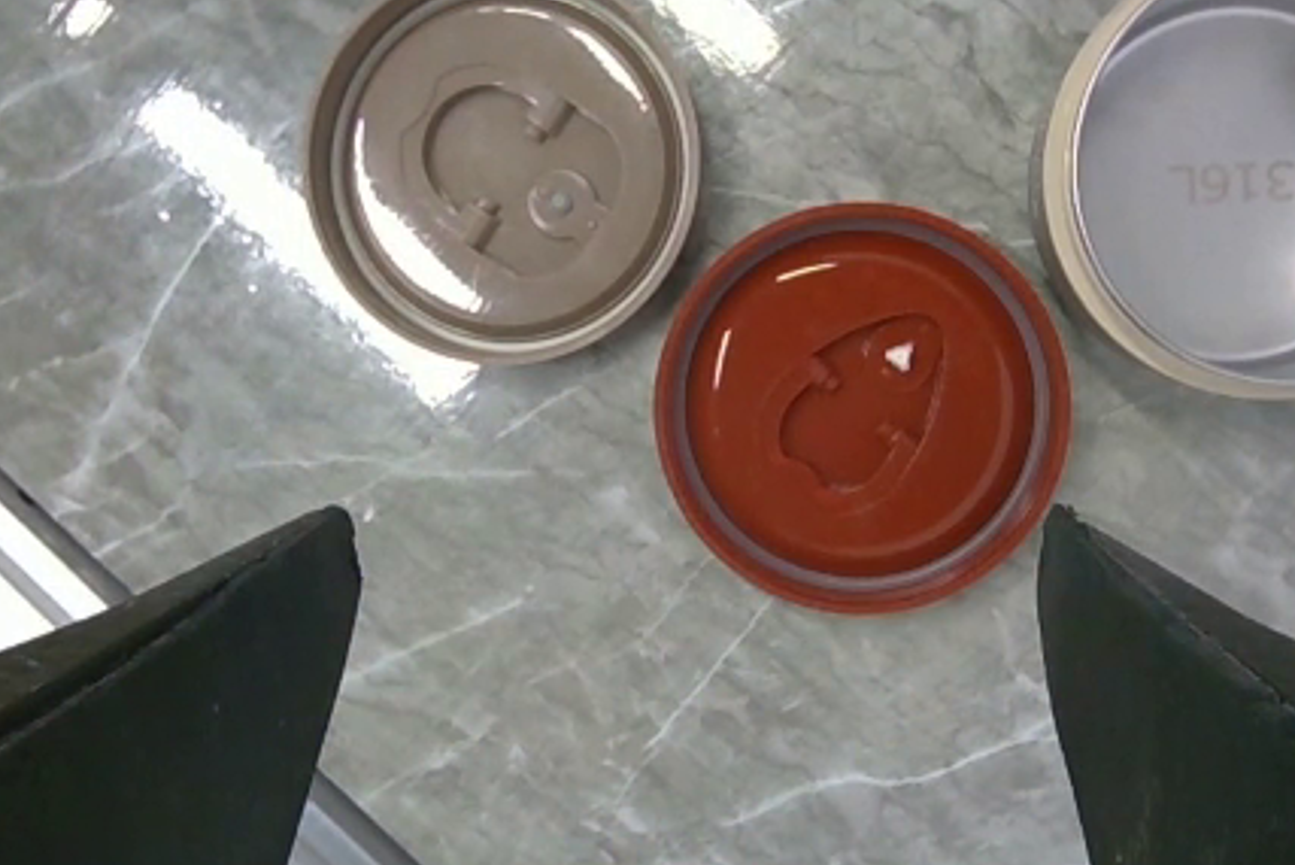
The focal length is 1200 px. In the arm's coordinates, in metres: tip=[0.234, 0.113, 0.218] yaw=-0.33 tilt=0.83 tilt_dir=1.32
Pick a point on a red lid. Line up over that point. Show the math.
Red lid: pixel (862, 383)
Going straight down, the gripper lands at: (782, 421)
Gap right in the picture: about 0.023 m
Gap up in the picture: about 0.011 m
Picture right, in the arm's axes = (cos(yaw), sin(yaw)) = (cos(-0.33), sin(-0.33)) = (0.946, -0.324)
Picture up, in the arm's axes = (-sin(yaw), cos(yaw)) = (0.324, 0.946)
Move = gap right * picture right + gap up * picture up = 0.023 * (0.946, -0.324) + 0.011 * (0.324, 0.946) = (0.025, 0.003) m
Target = tip + move = (0.234, 0.113) + (0.025, 0.003) = (0.259, 0.116) m
Length of the move = sqrt(0.025^2 + 0.003^2) = 0.025 m
Lined up already (within 0.02 m)? 0.025 >= 0.02, so no
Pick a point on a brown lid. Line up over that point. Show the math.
Brown lid: pixel (504, 159)
Going straight down, the gripper lands at: (782, 421)
Gap right in the picture: about -0.083 m
Gap up in the picture: about 0.077 m
Picture right, in the arm's axes = (cos(yaw), sin(yaw)) = (cos(-0.33), sin(-0.33)) = (0.946, -0.324)
Picture up, in the arm's axes = (-sin(yaw), cos(yaw)) = (0.324, 0.946)
Move = gap right * picture right + gap up * picture up = -0.083 * (0.946, -0.324) + 0.077 * (0.324, 0.946) = (-0.054, 0.100) m
Target = tip + move = (0.234, 0.113) + (-0.054, 0.100) = (0.180, 0.213) m
Length of the move = sqrt((-0.054)^2 + 0.100^2) = 0.114 m
Lined up already (within 0.02 m)? 0.114 >= 0.02, so no
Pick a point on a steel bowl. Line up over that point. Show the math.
Steel bowl: pixel (1278, 186)
Going straight down, the gripper lands at: (782, 421)
Gap right in the picture: about 0.140 m
Gap up in the picture: about 0.066 m
Picture right, in the arm's axes = (cos(yaw), sin(yaw)) = (cos(-0.33), sin(-0.33)) = (0.946, -0.324)
Picture up, in the arm's axes = (-sin(yaw), cos(yaw)) = (0.324, 0.946)
Move = gap right * picture right + gap up * picture up = 0.140 * (0.946, -0.324) + 0.066 * (0.324, 0.946) = (0.154, 0.017) m
Target = tip + move = (0.234, 0.113) + (0.154, 0.017) = (0.388, 0.130) m
Length of the move = sqrt(0.154^2 + 0.017^2) = 0.155 m
Lined up already (within 0.02 m)? 0.155 >= 0.02, so no
